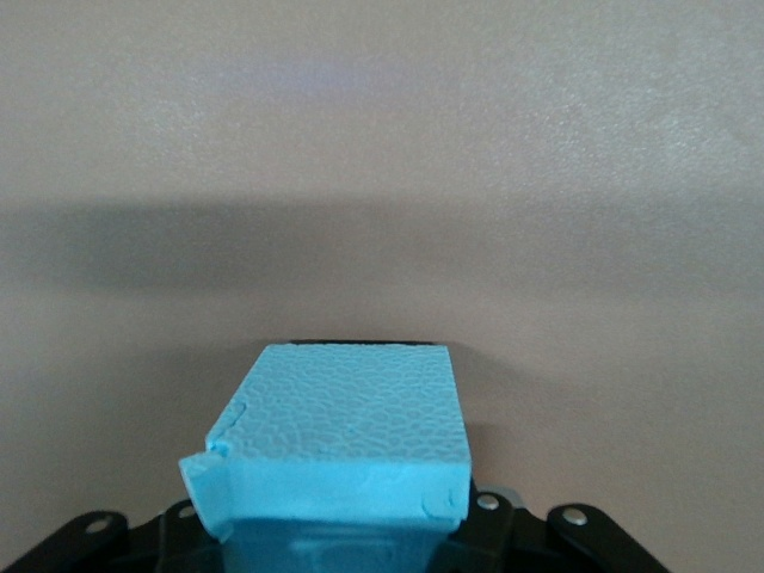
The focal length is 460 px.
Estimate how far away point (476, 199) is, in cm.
14.5
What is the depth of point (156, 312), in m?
0.164
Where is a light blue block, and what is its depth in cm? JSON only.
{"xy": [332, 432], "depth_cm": 11.1}
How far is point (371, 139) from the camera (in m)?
0.144
